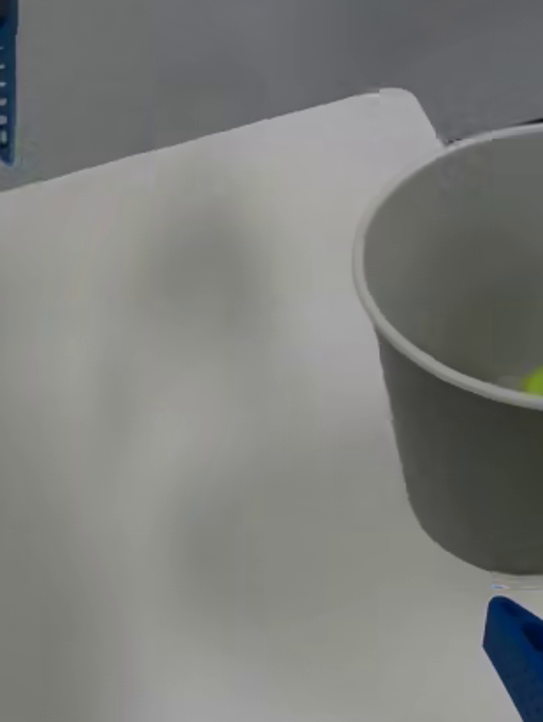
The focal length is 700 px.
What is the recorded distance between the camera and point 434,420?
0.360 m

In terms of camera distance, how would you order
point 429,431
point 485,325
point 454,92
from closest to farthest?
point 429,431 < point 485,325 < point 454,92

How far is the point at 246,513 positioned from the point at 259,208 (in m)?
0.391

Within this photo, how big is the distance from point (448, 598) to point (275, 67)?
1.554 metres

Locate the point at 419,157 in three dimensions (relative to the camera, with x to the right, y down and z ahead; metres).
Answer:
(0.166, -0.228, 0.813)

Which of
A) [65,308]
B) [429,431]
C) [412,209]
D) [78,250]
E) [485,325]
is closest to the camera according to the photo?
[429,431]

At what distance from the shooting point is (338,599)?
49.0 cm

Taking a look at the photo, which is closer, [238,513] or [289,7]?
[238,513]

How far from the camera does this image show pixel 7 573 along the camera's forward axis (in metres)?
0.542

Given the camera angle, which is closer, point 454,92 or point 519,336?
point 519,336

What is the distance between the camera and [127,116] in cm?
174.6

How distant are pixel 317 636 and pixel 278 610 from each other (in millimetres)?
34

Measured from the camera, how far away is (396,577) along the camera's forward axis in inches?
19.45

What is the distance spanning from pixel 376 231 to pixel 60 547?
358 millimetres

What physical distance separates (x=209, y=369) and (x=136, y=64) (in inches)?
49.29

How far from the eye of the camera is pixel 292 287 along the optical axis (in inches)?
27.98

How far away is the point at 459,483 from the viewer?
39.8 cm

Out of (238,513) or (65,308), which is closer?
(238,513)

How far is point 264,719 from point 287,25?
161.1 cm

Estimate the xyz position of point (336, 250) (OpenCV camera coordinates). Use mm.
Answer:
(67, -113, 735)

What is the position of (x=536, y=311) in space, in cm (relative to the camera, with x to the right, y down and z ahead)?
(18.9, -3.4, 50.9)

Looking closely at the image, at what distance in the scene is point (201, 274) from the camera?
746mm

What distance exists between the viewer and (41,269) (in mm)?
798
